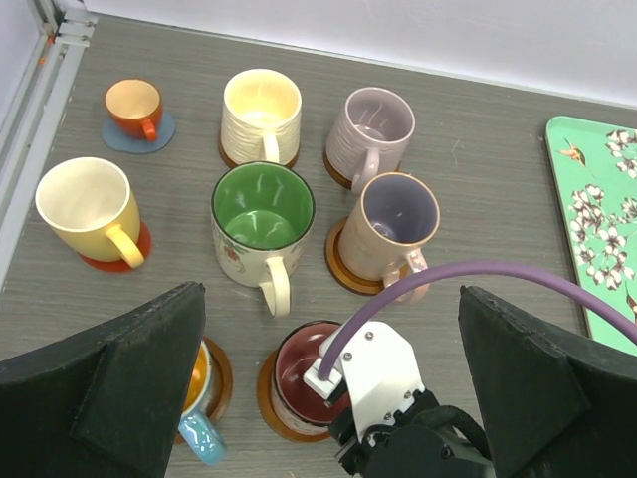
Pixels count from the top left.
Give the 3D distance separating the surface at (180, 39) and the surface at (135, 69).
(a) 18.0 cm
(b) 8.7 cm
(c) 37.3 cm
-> b
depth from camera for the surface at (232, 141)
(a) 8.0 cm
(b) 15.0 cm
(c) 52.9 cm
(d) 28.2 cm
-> c
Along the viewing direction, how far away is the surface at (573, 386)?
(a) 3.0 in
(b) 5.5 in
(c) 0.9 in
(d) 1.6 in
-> a
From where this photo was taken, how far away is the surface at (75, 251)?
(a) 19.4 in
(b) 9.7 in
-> a
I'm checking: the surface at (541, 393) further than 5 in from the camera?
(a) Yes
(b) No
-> b
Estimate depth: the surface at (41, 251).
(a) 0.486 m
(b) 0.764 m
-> a
